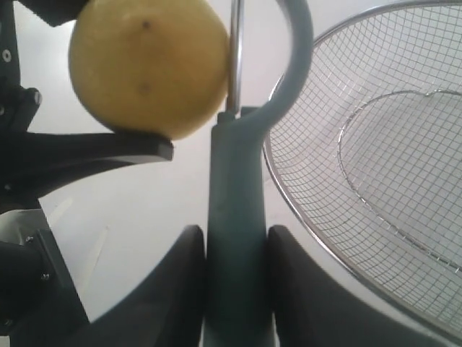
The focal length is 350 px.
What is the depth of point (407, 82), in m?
0.319
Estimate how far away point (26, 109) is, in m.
0.169
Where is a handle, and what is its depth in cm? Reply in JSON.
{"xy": [237, 239], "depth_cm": 9.9}
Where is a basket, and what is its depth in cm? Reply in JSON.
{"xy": [375, 181], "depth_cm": 30.1}
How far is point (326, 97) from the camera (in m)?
0.352
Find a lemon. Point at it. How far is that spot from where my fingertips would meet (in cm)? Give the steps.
Where the fingertips would meet: pixel (228, 252), depth ≈ 12.0 cm
Lemon: pixel (148, 65), depth ≈ 11.0 cm
Ahead = object depth - fingertip depth = 11.0 - 12.0 = -1.0 cm
Right of the fingertips ≈ -2.5 cm
Down from the fingertips ≈ -6.0 cm
Straight-line distance = √(ahead² + right² + down²) = √((-1.0)² + (-2.5)² + (-6.0)²) = 6.6 cm
